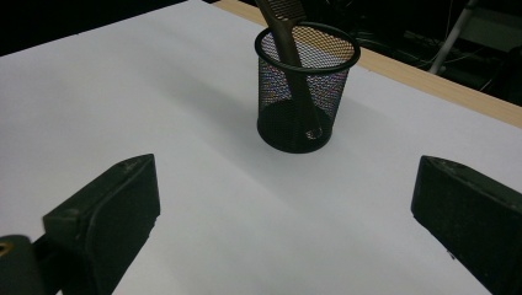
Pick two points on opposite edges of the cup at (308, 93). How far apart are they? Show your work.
Physical span ≈ 12.6 cm
Edges: (306, 22), (310, 151)
Span in the image = √((310 − 306)² + (151 − 22)²) = 129 px
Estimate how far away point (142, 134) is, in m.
0.289
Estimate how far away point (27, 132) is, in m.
0.289
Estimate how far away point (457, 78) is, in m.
1.528
